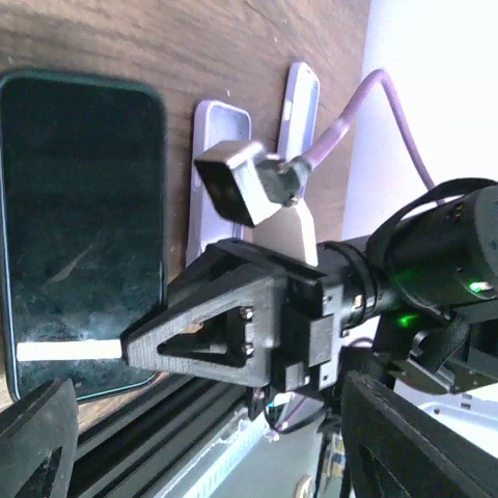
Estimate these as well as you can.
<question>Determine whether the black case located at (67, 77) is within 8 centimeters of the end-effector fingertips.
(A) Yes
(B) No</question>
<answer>(B) No</answer>
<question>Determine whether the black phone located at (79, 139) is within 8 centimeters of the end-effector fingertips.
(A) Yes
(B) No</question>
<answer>(B) No</answer>
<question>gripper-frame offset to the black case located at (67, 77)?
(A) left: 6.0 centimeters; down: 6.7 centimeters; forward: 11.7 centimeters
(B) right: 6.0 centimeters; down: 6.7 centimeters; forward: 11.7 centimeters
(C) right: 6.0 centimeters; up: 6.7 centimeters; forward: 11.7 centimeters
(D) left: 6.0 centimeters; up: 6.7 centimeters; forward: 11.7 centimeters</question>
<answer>(D) left: 6.0 centimeters; up: 6.7 centimeters; forward: 11.7 centimeters</answer>
